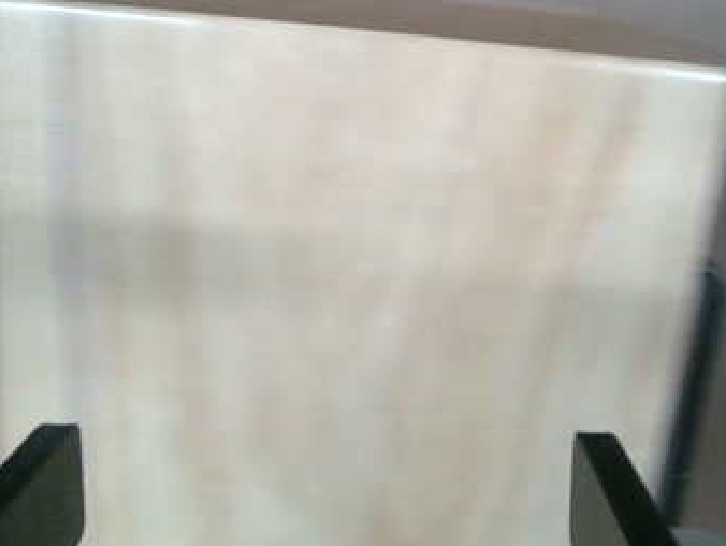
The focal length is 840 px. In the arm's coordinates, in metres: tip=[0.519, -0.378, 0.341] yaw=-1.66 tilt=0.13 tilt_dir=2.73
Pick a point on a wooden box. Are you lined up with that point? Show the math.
Wooden box: pixel (351, 325)
Going straight down, the gripper lands at: (366, 257)
Error right in the picture ≈ -0.007 m
Error up in the picture ≈ -0.027 m
Picture right, in the arm's axes = (cos(yaw), sin(yaw)) = (cos(-1.66), sin(-1.66)) = (-0.089, -0.996)
Picture up, in the arm's axes = (-sin(yaw), cos(yaw)) = (0.996, -0.089)
Move = error right × picture right + error up × picture up = -0.007 × (-0.089, -0.996) + (-0.027) × (0.996, -0.089) = (-0.026, 0.009) m
Target = tip + move = (0.519, -0.378) + (-0.026, 0.009) = (0.493, -0.369) m
Distance to move = √((-0.026)² + 0.009²) = 0.028 m
Lined up (within 0.02 m)? 0.028 ≥ 0.02, so no
